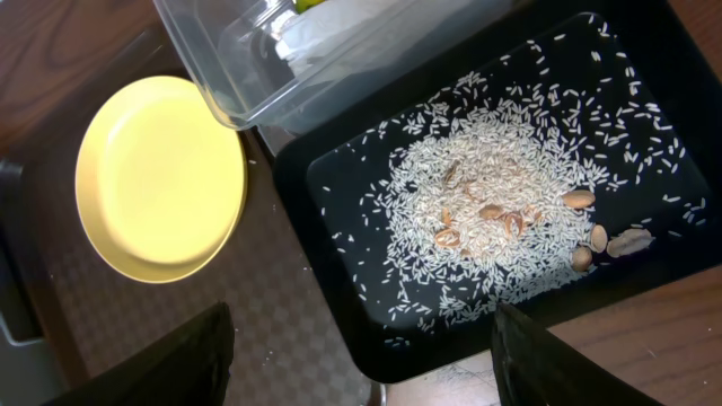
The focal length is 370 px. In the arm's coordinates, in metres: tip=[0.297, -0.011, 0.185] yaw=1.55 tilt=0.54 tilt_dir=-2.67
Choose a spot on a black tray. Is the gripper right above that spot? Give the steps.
Black tray: at (656, 43)
Where the gripper would land: (426, 257)
Offset right in the picture ≈ 0.145 m
Offset up in the picture ≈ 0.141 m
Picture right, in the arm's axes = (cos(yaw), sin(yaw)) = (cos(1.55), sin(1.55)) = (0.021, 1.000)
Picture up, in the arm's axes = (-sin(yaw), cos(yaw)) = (-1.000, 0.021)
Move = offset right × picture right + offset up × picture up = 0.145 × (0.021, 1.000) + 0.141 × (-1.000, 0.021) = (-0.138, 0.148) m
New position = tip + move = (0.297, -0.011) + (-0.138, 0.148) = (0.159, 0.137) m
Distance to move = √((-0.138)² + 0.148²) = 0.202 m
Lined up (within 0.02 m)? 0.202 ≥ 0.02, so no
